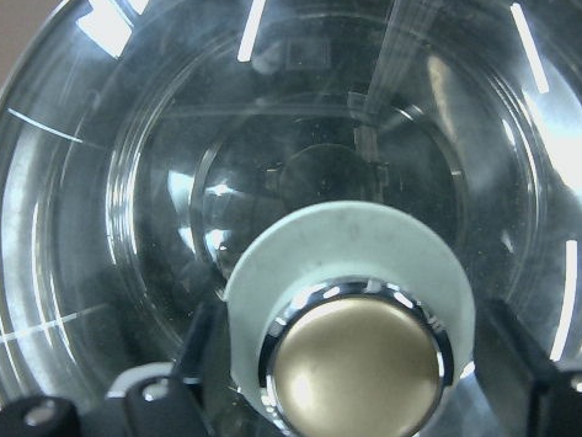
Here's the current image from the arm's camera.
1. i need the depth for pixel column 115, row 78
201 mm
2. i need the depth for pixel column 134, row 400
108 mm
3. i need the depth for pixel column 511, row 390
113 mm
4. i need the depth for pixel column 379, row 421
128 mm
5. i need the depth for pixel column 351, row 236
142 mm
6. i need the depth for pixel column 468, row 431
225 mm
